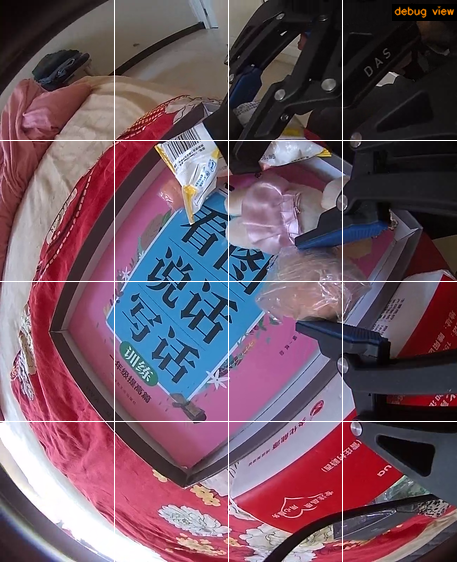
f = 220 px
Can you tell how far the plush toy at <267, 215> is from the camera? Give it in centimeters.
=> 12.8 cm
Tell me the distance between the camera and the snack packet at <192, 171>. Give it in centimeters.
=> 12.4 cm
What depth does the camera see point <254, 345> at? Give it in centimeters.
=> 15.5 cm
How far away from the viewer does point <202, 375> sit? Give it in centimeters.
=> 15.9 cm
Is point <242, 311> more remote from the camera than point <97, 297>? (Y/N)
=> N
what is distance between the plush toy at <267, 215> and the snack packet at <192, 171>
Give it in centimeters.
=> 5.8 cm
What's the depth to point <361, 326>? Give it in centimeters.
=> 12.6 cm
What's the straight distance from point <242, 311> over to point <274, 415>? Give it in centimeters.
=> 8.3 cm
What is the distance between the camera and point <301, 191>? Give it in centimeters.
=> 12.4 cm
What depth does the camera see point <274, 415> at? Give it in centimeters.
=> 13.8 cm
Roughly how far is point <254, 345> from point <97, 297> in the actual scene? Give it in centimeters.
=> 16.5 cm
